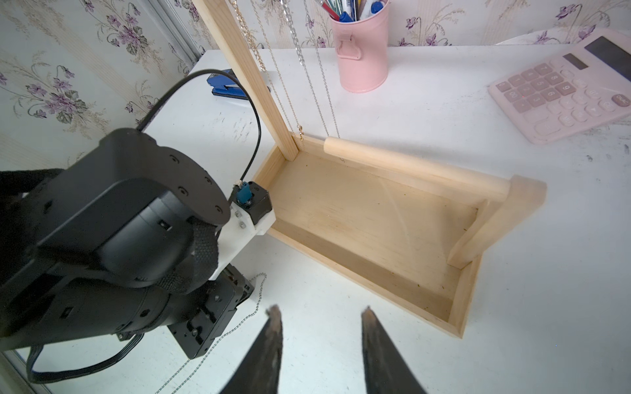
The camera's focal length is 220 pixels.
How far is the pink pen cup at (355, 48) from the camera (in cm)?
35.1
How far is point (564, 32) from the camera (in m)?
0.368
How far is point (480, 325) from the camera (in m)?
0.225
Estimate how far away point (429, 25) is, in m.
0.423
